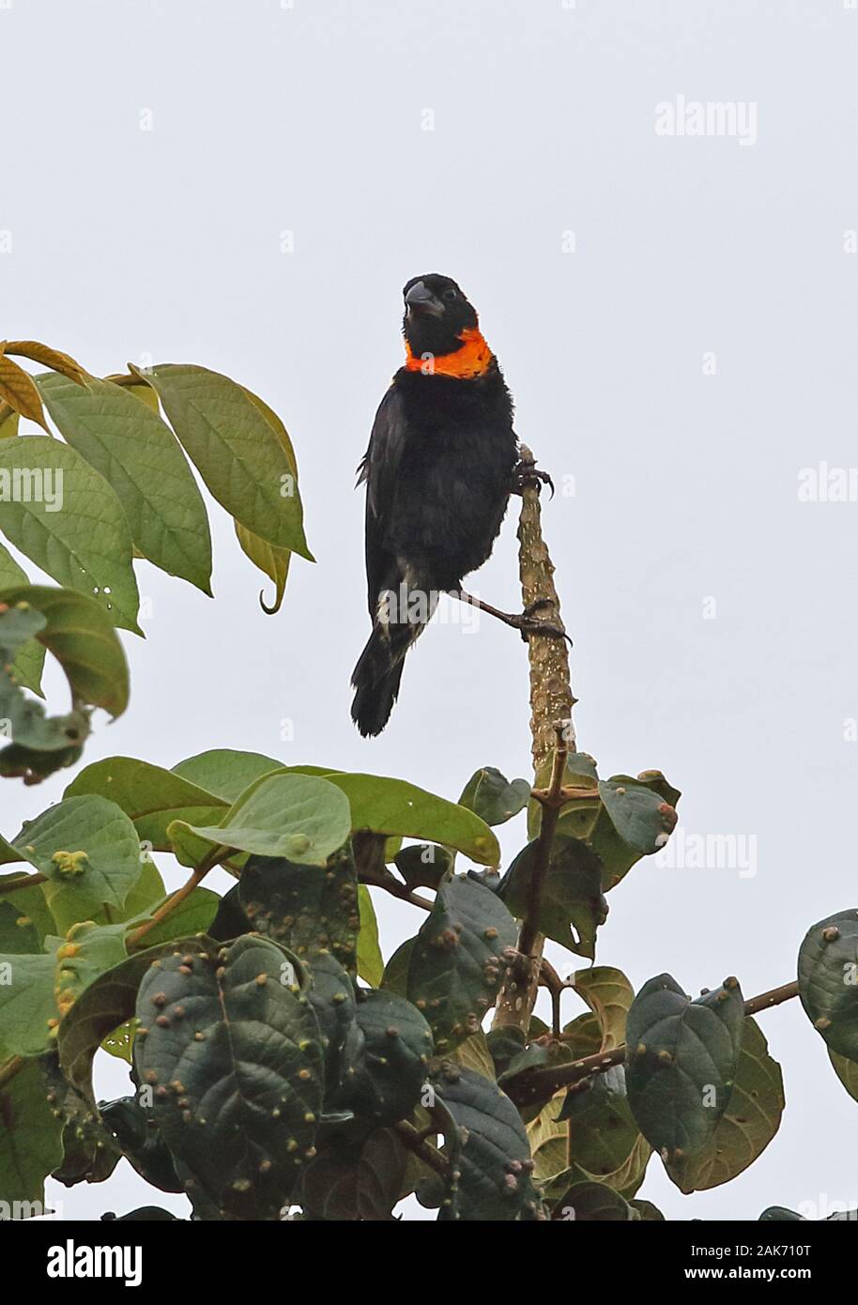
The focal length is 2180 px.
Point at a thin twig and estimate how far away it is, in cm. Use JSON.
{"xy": [607, 1060], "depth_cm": 82.9}
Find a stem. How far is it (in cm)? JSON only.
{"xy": [542, 722], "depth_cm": 96.8}
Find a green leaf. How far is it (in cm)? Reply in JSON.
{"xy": [231, 1073], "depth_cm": 73.7}
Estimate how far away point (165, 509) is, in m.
0.874
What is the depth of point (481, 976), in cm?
82.4
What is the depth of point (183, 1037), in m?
0.740
